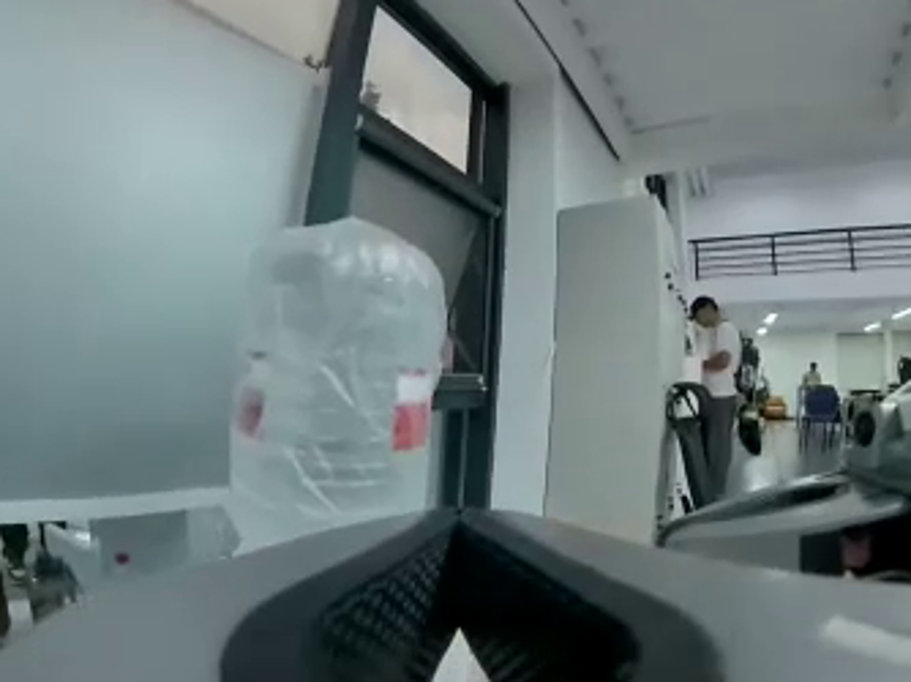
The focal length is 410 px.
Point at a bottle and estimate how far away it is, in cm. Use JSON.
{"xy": [345, 306], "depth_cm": 44.0}
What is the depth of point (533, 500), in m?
1.598
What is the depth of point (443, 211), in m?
1.658
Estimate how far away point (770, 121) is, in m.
2.311
